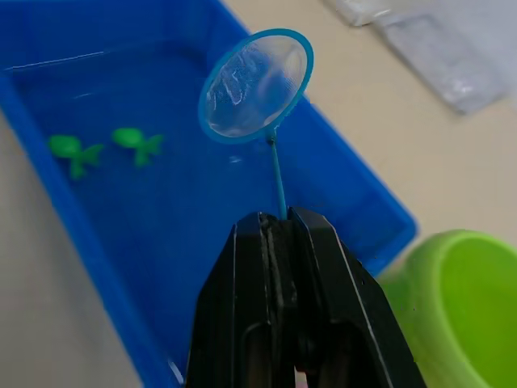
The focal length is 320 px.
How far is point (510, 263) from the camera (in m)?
0.182
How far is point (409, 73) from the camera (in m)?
0.428
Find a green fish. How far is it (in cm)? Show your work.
Location: (128, 137)
Edge pixels: (113, 141), (160, 153)
Size in pixels = √((160 − 113)² + (153 − 141)²) = 49 px
Actual size ≈ 3.3 cm
Depth = focal length × actual size ÷ size in pixels = 320 × 3.3 ÷ 49 = 21.6 cm
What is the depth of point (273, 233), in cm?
7.4
